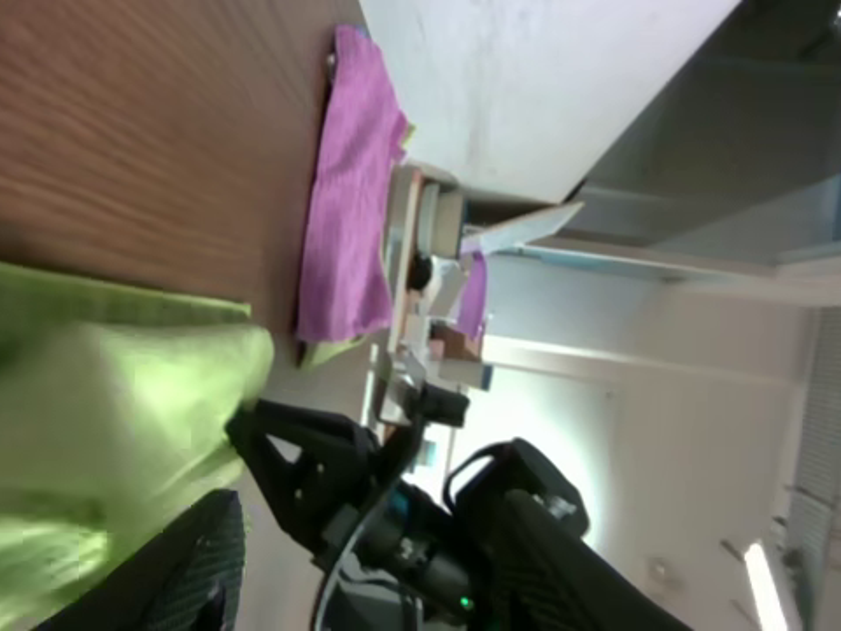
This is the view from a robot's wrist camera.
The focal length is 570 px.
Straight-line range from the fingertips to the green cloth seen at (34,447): 5.5 inches.
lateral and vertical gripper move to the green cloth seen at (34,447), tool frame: Left 4.2 inches, then down 1.9 inches.
